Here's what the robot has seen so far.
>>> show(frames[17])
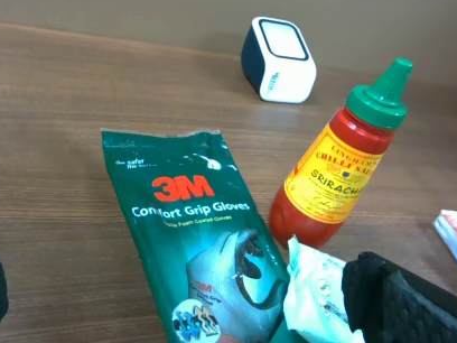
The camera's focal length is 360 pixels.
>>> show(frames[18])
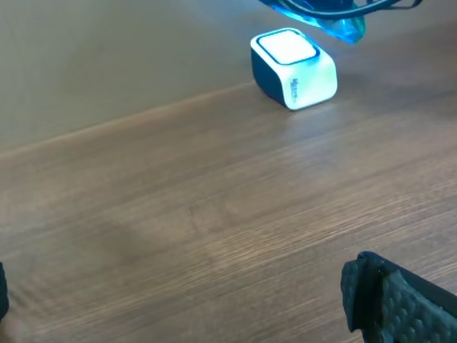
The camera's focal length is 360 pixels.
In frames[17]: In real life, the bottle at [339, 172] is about 17.8 cm long.
